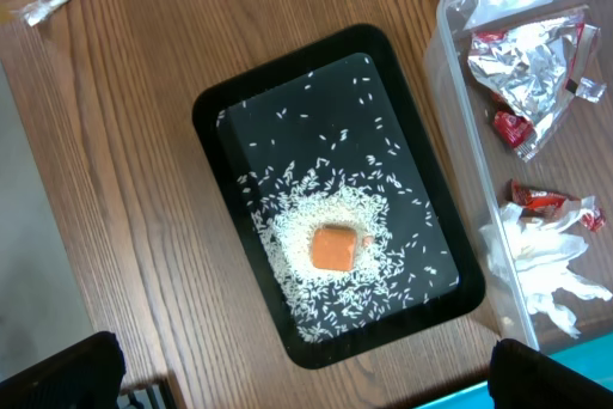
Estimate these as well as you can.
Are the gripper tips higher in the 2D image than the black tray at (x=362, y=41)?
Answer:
No.
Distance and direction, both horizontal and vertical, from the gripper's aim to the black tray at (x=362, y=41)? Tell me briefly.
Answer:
Adjust 2.1 inches right and 2.3 inches up.
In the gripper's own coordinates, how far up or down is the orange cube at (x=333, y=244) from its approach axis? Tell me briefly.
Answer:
It's 4.2 inches down in the gripper's frame.
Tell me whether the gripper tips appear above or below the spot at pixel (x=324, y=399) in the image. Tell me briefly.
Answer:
In the image, the gripper tips are above the spot at pixel (x=324, y=399).
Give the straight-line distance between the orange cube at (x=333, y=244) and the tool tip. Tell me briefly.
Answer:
Roughly 10.3 inches.
